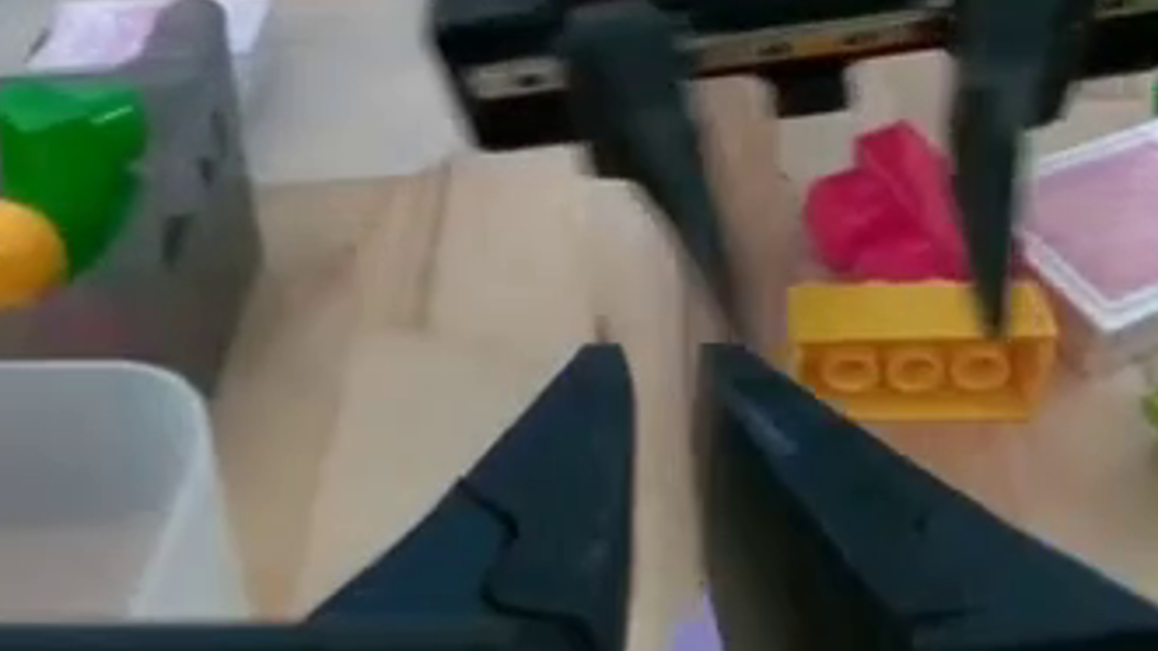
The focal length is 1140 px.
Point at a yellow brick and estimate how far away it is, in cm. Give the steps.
Position in the image: (900, 362)
Endpoints: (795, 350), (1054, 350)
Size in pixels = 1054 - 795 = 259 px
True size: about 6.3 cm
Depth = focal length * true size / size in pixels = 1140 * 6.3 / 259 = 27.7 cm
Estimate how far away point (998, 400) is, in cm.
29.3
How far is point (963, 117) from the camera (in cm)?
24.8
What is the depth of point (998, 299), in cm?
23.4
